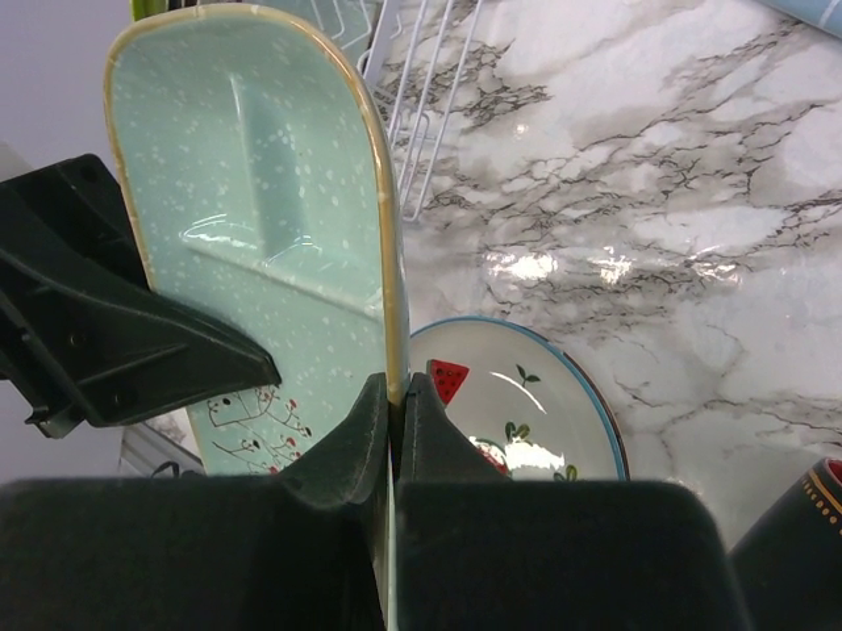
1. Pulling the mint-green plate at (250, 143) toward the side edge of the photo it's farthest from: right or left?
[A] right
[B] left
[A]
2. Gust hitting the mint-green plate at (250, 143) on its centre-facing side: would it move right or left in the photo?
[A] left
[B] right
[A]
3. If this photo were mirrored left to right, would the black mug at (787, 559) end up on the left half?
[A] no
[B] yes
[B]
